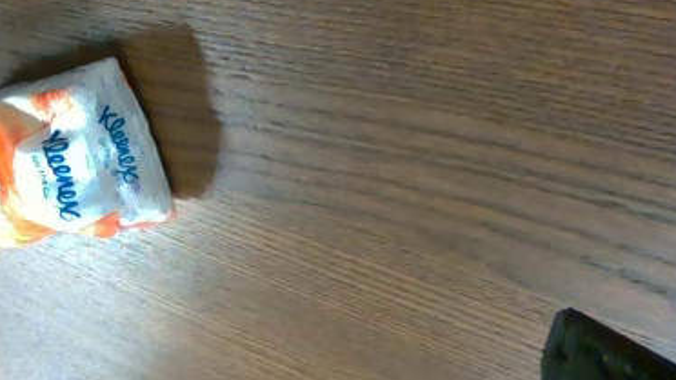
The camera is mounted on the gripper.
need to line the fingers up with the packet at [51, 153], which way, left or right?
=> Left
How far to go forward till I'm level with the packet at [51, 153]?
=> Around 7.7 cm
